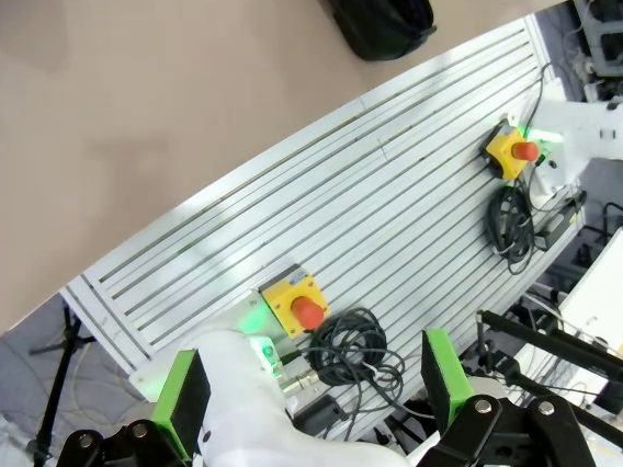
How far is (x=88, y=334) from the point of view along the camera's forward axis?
1134 mm

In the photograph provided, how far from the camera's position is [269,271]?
0.60m

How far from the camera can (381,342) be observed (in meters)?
0.68

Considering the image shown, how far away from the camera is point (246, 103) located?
0.40 metres

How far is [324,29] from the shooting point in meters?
0.41

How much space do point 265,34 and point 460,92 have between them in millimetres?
430

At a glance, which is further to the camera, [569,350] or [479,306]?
[479,306]

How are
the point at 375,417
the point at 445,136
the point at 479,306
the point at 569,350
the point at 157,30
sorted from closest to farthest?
1. the point at 157,30
2. the point at 569,350
3. the point at 445,136
4. the point at 375,417
5. the point at 479,306

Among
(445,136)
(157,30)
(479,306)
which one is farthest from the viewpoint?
(479,306)

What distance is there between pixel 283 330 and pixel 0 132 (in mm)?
482

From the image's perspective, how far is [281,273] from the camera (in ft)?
1.99

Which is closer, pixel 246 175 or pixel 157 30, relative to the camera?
pixel 157 30

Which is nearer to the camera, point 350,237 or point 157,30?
point 157,30

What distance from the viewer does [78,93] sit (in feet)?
1.06

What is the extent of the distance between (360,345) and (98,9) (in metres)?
0.63

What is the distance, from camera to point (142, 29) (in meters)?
0.33

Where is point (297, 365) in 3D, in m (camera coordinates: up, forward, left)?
(-0.204, 0.593, 0.021)

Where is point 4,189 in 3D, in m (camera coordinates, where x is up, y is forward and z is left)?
(0.045, 0.311, 0.304)

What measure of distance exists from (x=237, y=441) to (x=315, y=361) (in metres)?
0.28

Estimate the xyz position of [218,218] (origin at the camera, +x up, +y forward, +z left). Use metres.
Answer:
(0.021, 0.551, 0.130)

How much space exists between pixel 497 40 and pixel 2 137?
83.4 cm

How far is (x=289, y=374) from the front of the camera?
0.58 m

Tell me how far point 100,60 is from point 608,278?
1.21 meters
